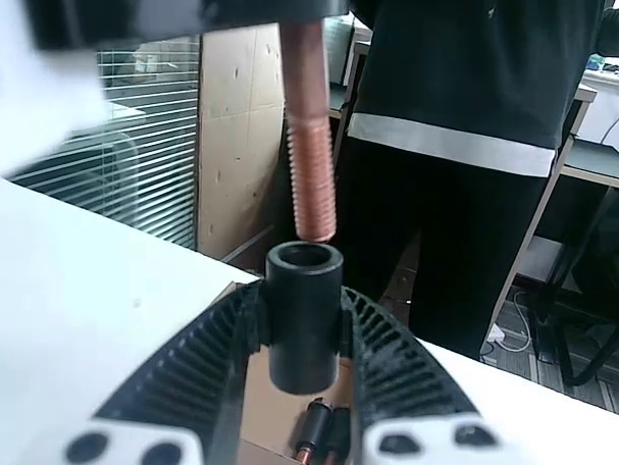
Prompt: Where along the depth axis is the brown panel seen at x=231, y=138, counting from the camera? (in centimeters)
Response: About 131.0 centimetres from the camera.

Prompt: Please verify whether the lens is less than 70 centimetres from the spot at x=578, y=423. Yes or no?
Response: Yes

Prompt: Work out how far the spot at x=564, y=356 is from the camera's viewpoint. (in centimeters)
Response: About 180.5 centimetres from the camera.

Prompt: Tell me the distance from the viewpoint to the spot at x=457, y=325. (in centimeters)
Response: It's roughly 102.7 centimetres from the lens.

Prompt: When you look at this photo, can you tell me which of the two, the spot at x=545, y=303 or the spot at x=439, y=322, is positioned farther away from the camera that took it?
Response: The spot at x=545, y=303 is the farther one.

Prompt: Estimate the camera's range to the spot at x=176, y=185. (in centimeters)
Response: Its depth is about 118.4 centimetres.

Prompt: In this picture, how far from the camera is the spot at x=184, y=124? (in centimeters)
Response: 113.4 centimetres, roughly.

